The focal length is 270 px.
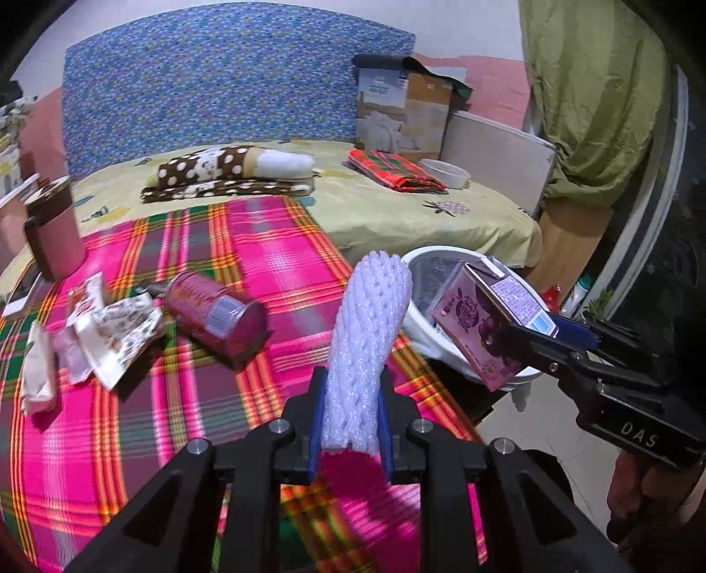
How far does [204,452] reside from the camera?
0.062 m

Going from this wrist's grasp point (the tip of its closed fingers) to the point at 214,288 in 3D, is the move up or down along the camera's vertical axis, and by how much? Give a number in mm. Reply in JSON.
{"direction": "up", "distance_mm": 47}

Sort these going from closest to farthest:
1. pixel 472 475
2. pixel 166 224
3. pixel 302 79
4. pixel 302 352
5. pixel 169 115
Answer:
pixel 472 475
pixel 302 352
pixel 166 224
pixel 169 115
pixel 302 79

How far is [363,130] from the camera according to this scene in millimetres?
1227

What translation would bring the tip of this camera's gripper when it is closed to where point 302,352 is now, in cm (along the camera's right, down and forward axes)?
(-3.8, 0.6, 9.2)

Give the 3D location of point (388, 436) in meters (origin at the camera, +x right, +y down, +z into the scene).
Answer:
(0.012, 0.041, 0.077)

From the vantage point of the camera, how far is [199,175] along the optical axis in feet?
1.947

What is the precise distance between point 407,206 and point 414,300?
41.2 cm

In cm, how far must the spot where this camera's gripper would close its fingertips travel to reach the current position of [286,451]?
6.3

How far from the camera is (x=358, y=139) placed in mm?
1308

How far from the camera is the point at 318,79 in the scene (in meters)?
1.037

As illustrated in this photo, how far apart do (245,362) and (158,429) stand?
3.63 inches

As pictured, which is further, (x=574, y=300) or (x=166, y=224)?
(x=574, y=300)

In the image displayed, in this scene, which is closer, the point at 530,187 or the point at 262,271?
the point at 262,271

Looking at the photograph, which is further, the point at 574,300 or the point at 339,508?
the point at 574,300

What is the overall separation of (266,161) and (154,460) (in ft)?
2.285

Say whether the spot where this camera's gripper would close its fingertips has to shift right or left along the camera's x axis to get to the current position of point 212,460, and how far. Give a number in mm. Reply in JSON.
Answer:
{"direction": "left", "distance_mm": 40}

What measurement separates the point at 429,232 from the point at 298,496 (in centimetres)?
66.0

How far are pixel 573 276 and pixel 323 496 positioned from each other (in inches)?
46.60

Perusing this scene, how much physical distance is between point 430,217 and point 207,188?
24.27 inches

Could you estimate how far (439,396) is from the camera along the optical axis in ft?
0.683

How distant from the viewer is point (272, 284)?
28.1cm

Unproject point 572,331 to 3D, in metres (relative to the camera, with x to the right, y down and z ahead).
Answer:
(0.141, 0.017, 0.129)

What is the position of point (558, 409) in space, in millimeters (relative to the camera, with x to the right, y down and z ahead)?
(793, 398, 751)

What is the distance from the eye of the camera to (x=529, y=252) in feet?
2.883

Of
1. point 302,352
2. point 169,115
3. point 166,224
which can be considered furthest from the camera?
point 169,115

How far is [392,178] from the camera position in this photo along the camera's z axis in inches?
31.90
